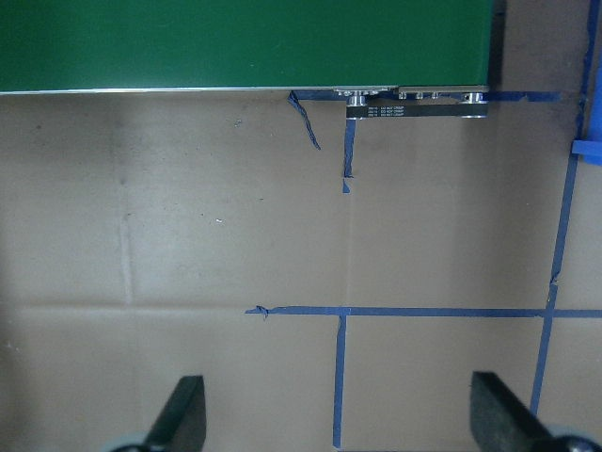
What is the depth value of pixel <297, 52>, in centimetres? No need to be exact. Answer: 37
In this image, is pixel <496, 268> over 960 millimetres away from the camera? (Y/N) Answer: N
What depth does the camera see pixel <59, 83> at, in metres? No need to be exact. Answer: 0.38
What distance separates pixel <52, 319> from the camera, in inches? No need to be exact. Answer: 20
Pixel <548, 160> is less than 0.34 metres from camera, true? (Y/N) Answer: N
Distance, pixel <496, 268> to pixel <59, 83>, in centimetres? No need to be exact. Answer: 48
